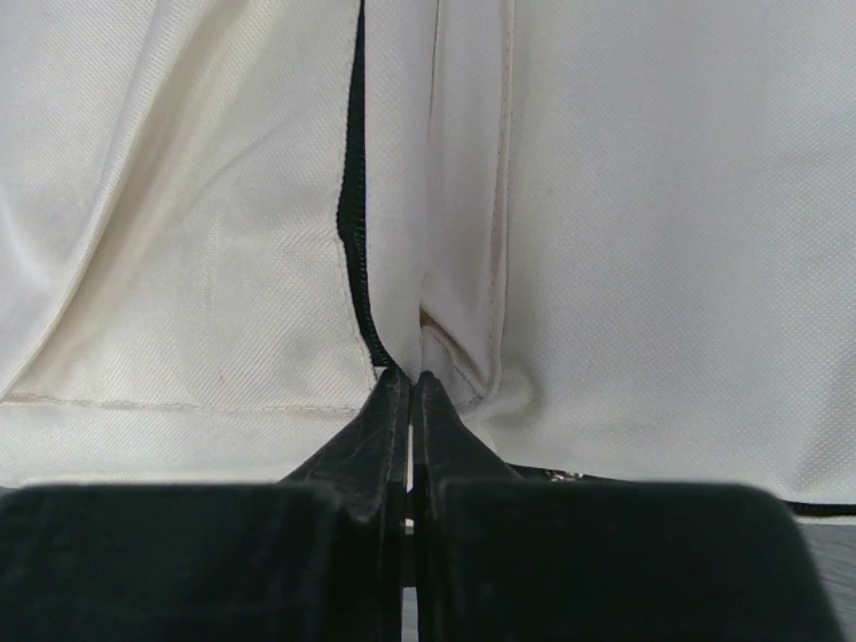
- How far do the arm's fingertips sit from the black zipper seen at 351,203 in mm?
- about 55 millimeters
